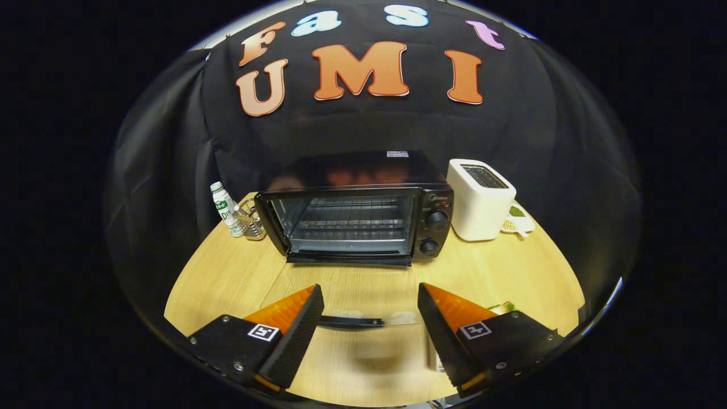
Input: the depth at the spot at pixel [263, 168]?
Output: about 30.5 in
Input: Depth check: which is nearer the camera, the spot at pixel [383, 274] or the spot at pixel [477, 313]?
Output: the spot at pixel [477, 313]
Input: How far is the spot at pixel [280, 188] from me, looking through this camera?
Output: about 11.0 in
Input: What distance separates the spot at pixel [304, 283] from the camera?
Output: about 12.6 in
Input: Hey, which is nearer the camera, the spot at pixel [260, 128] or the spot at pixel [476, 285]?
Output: the spot at pixel [476, 285]
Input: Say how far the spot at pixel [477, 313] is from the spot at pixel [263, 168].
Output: about 37.5 in
